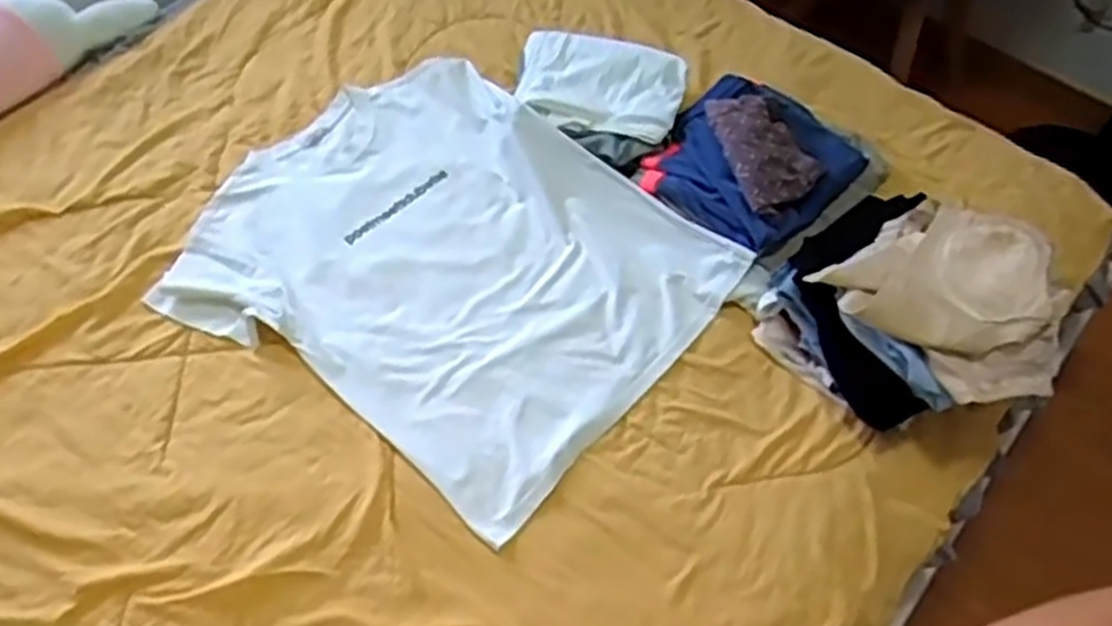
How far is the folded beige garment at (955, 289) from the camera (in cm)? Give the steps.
Edges: (861, 249), (1051, 393)
True size ~ 28.8 cm
Size in pixels = sqrt((1051 - 861)**2 + (393 - 249)**2) = 238 px
Focal length ~ 890 px
Depth = focal length * true size / size in pixels = 890 * 28.8 / 238 = 107.7 cm
